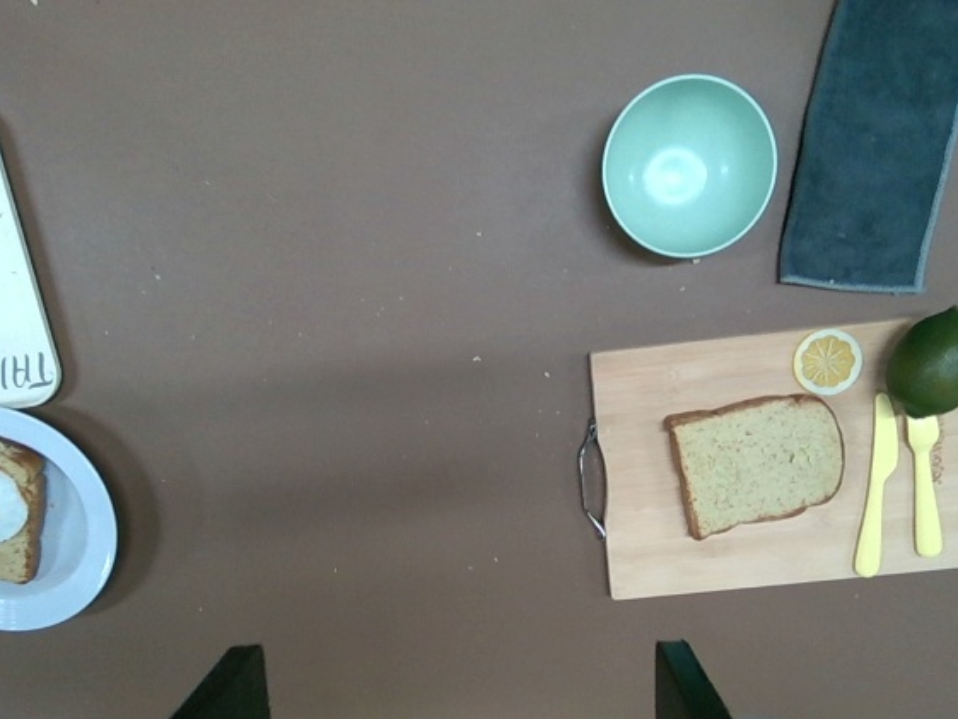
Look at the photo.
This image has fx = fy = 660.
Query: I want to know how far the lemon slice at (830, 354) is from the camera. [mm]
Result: About 573 mm.
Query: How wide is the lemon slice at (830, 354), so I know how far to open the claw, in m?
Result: About 0.058 m.
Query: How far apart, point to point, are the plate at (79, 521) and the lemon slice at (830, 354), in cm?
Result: About 70.4 cm.
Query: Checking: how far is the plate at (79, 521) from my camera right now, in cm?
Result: About 61.8 cm.
